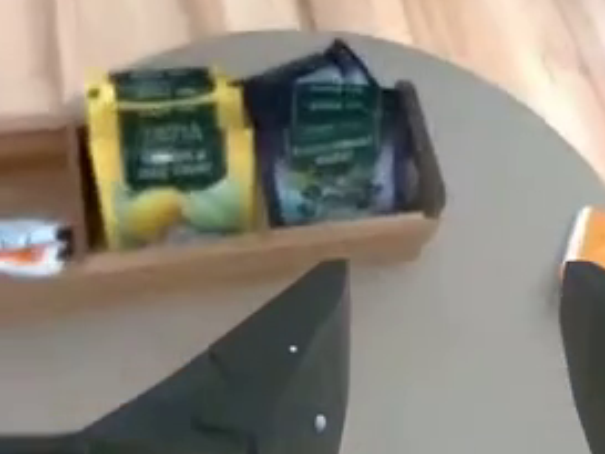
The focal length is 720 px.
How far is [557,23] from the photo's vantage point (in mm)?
466

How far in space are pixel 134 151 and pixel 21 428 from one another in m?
0.126

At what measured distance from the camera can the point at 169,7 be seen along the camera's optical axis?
0.427 metres

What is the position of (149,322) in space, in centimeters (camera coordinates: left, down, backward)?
(7.0, 4.4, -35.2)

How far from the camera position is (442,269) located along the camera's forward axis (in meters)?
0.382

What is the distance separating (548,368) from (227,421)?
1.112ft

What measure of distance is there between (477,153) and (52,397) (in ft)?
0.830

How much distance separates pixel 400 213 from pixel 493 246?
0.254ft

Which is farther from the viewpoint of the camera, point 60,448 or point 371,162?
point 371,162

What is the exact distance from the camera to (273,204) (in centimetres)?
33.6

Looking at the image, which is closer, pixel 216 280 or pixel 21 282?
pixel 21 282

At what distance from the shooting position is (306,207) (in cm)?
33.8

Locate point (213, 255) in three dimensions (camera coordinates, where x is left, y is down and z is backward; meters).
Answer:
(0.037, 0.012, -0.322)

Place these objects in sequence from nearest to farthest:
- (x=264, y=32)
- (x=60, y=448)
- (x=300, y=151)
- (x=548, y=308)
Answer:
(x=60, y=448) → (x=300, y=151) → (x=548, y=308) → (x=264, y=32)

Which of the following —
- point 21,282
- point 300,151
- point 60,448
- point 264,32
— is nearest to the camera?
point 60,448

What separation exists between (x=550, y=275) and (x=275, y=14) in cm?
22.5

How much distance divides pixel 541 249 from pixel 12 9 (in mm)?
324

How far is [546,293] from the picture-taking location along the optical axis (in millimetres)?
384

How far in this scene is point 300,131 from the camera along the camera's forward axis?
33.6 centimetres

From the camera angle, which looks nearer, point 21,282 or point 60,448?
point 60,448

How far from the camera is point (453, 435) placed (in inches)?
13.74

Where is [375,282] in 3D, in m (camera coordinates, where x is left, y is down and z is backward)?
(-0.039, 0.028, -0.374)

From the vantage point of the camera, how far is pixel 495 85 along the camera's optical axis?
1.431 ft
